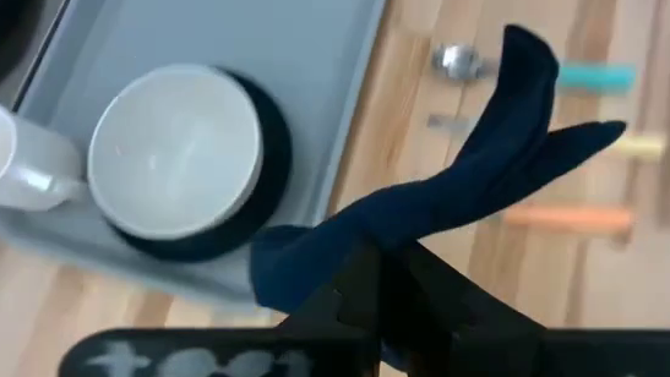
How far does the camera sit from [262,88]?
1.315 feet

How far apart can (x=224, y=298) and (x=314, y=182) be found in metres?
0.135

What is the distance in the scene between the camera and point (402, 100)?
0.405 m

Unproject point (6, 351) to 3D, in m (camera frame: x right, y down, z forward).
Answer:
(-0.322, 0.161, 0.404)

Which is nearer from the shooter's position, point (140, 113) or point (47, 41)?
point (140, 113)

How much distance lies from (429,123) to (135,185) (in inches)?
11.23

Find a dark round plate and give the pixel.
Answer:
(270,154)

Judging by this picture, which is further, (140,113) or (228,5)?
(228,5)

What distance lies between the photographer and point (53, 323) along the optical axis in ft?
1.324

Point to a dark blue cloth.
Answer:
(474, 186)

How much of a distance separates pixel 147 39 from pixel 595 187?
1.643ft

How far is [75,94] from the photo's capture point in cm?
45.6

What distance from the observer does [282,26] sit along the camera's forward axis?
440mm

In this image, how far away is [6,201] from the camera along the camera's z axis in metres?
0.377

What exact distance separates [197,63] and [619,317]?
48.6 cm

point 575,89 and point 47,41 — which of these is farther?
point 47,41

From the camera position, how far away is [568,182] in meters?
0.364

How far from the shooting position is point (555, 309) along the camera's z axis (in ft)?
1.123

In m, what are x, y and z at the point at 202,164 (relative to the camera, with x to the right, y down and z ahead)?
(-0.136, -0.025, 0.416)
